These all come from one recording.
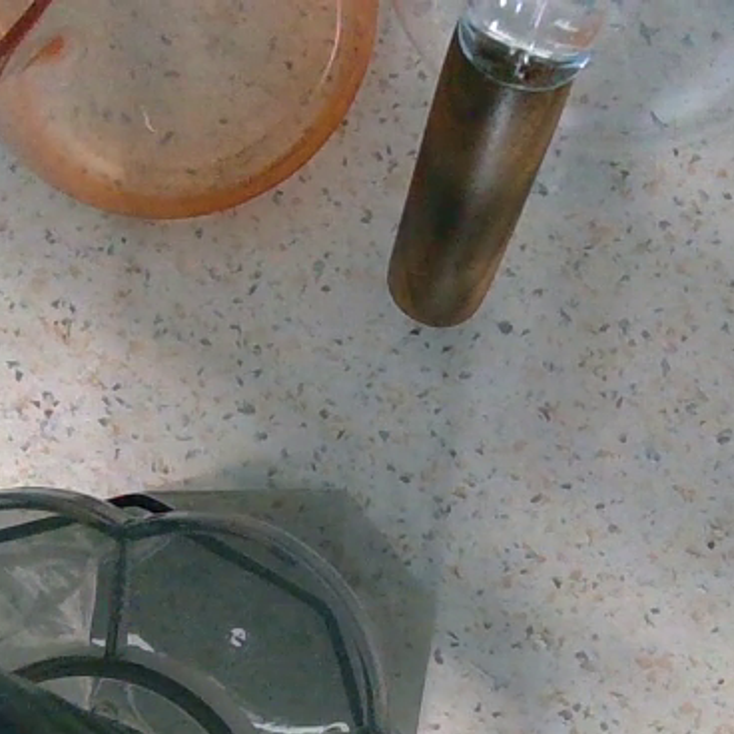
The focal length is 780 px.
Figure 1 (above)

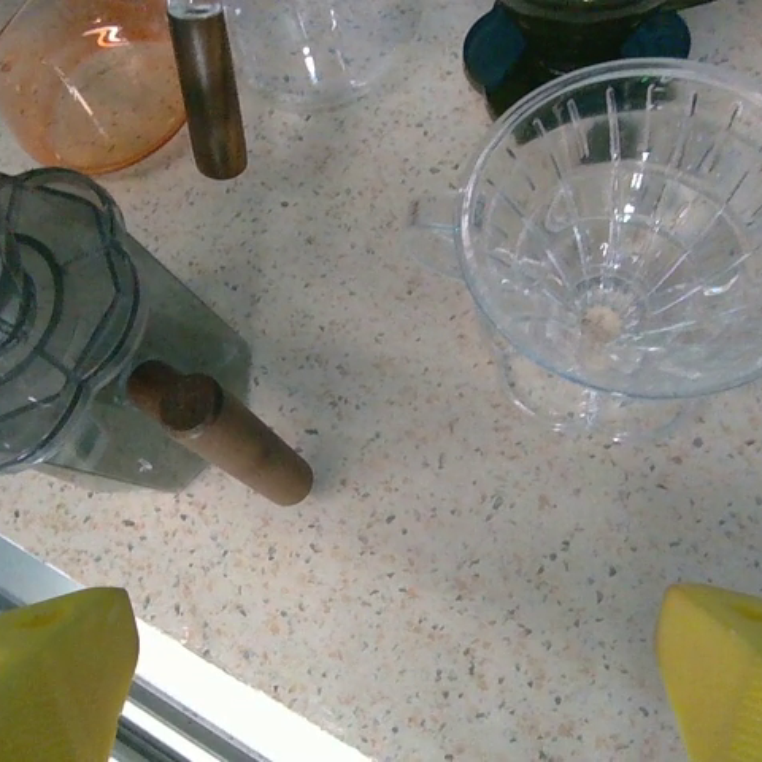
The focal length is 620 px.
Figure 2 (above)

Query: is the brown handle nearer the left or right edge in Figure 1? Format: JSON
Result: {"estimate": "right"}
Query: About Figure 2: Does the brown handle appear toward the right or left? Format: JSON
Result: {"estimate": "left"}
